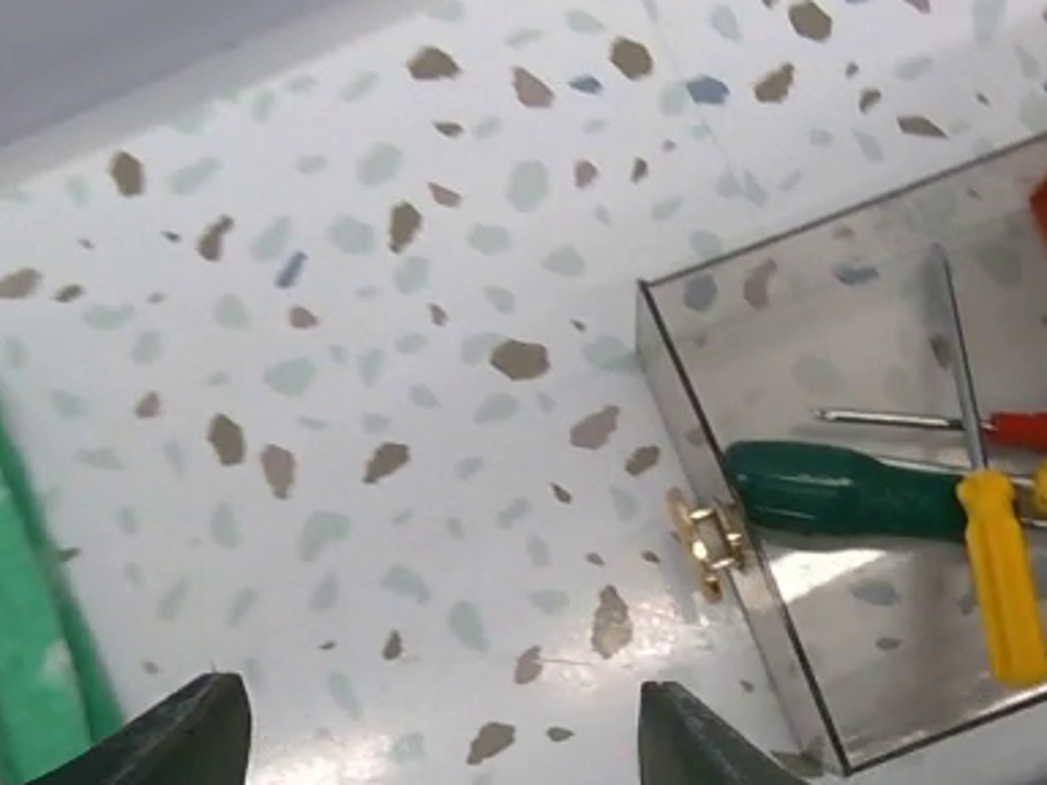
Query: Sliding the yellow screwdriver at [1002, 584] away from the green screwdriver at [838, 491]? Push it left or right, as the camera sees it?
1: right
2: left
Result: 1
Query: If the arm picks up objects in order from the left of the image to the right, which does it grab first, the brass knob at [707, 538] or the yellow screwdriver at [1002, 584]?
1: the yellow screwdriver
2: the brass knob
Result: 2
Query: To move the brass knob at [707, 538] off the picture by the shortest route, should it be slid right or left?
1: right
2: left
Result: 1
